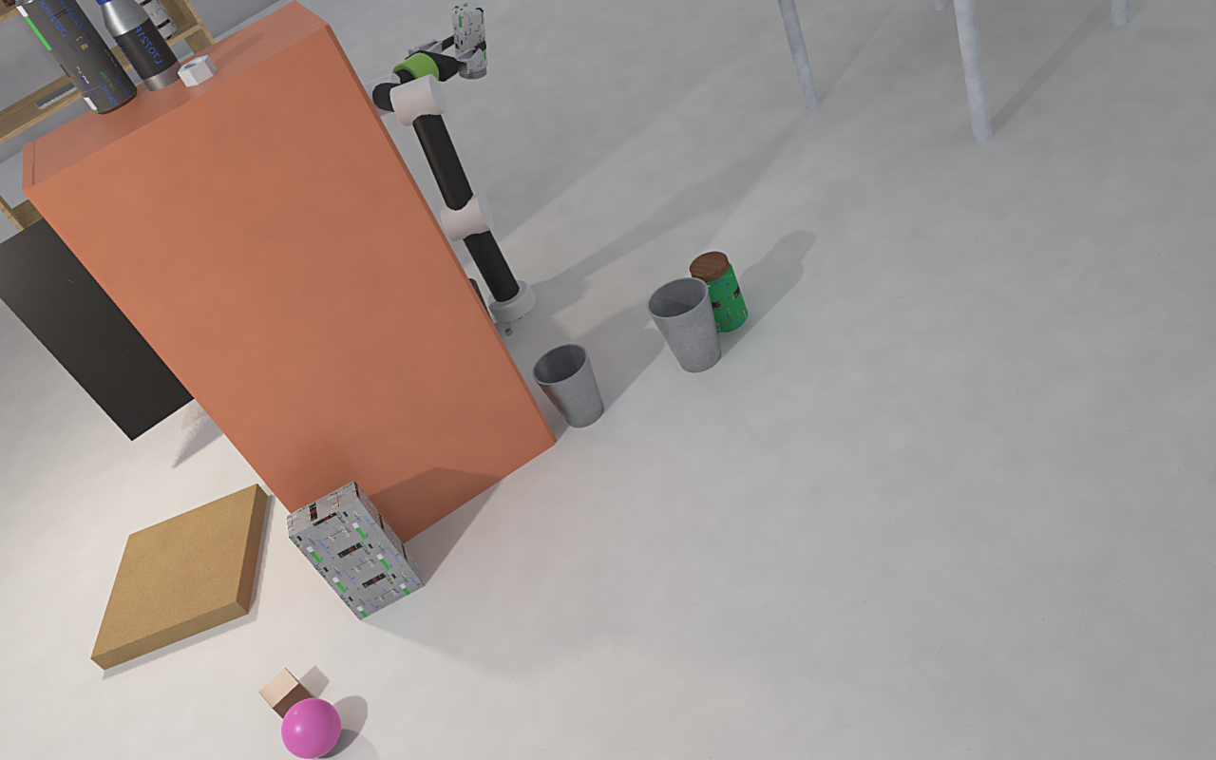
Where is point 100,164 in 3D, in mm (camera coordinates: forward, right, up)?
(1017, -513, 218)

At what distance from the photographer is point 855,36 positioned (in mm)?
2063

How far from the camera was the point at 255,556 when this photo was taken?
1.482m

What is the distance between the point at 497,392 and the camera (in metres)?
1.356

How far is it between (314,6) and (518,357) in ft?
9.411

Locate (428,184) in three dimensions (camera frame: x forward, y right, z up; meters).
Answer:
(2.271, -0.404, 0.441)

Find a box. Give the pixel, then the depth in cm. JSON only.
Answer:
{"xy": [182, 577], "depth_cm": 146.6}

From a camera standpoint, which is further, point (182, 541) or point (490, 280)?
point (490, 280)

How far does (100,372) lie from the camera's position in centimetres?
161.2

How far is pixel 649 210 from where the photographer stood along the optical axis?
72.30 inches

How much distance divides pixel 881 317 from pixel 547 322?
0.559 m

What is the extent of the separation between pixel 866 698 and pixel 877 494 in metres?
0.262

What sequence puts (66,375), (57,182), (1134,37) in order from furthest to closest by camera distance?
1. (66,375)
2. (1134,37)
3. (57,182)

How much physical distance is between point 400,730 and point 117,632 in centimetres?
53.0

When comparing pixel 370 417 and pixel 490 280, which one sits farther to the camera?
pixel 490 280

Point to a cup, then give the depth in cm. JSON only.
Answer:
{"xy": [688, 328], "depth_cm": 138.1}

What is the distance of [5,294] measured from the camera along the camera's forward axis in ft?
4.909

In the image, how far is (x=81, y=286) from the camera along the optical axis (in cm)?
155.0

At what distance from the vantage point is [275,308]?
1.165 m
